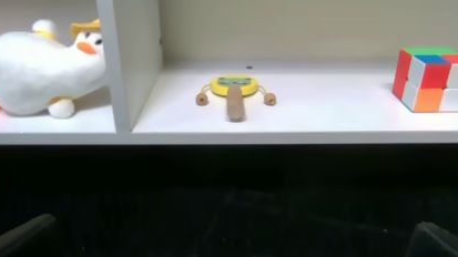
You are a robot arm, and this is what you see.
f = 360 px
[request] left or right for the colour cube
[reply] right
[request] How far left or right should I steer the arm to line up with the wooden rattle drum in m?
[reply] left 0.010 m
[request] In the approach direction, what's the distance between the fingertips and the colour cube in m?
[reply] about 0.241 m
